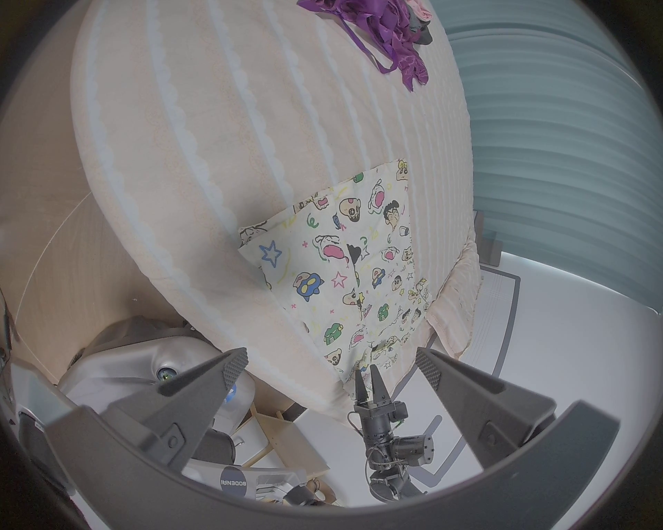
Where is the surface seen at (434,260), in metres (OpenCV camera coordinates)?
(0.380, -0.016, 0.605)

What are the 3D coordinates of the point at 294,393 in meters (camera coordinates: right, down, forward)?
(-0.078, 0.270, 0.321)

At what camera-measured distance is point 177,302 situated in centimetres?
16.3

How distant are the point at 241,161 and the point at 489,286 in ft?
5.13

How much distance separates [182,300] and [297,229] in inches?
6.06

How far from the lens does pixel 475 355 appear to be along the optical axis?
2.500 ft

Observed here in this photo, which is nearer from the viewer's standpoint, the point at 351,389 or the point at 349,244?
the point at 349,244

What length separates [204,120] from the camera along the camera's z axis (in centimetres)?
11.9

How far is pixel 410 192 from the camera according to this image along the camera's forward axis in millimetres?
382

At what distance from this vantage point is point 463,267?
853 millimetres

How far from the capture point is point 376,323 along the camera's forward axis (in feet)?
1.37

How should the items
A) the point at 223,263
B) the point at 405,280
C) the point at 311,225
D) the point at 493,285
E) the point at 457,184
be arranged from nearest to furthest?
the point at 223,263 < the point at 311,225 < the point at 405,280 < the point at 457,184 < the point at 493,285

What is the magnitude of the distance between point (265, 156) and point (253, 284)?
148 mm

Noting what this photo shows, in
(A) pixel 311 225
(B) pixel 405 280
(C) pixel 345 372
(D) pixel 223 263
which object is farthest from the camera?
(B) pixel 405 280

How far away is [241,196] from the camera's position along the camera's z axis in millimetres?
169

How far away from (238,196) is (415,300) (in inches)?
21.67

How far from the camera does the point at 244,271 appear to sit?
0.19 metres

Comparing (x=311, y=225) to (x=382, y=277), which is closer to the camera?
(x=311, y=225)

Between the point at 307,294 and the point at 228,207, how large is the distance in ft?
0.51

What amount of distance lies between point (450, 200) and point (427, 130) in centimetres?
33.9

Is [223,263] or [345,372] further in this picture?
[345,372]

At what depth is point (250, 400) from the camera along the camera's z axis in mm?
456

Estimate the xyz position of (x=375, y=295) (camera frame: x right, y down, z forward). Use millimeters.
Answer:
(96, 66, 383)
